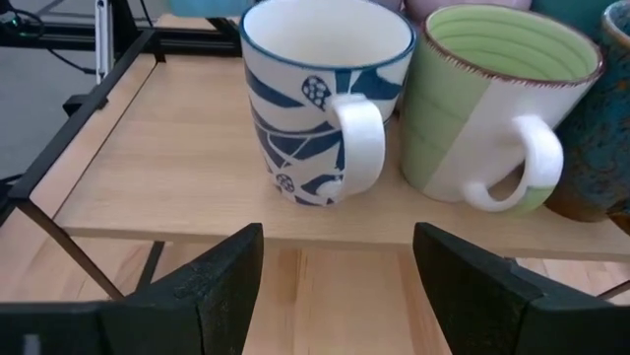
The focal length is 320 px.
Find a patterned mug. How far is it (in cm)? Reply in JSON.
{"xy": [315, 108], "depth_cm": 14.4}
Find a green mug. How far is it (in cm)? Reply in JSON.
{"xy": [502, 108], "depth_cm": 14.8}
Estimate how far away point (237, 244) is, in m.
0.09
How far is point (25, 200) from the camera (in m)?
0.18
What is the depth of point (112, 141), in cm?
24.6
